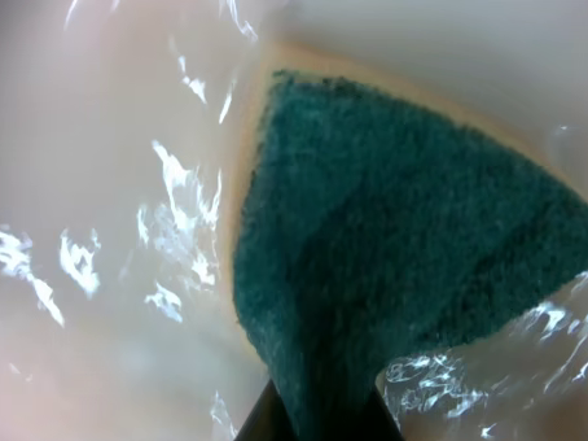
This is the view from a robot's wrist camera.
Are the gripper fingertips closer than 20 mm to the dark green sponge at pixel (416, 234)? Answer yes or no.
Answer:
No
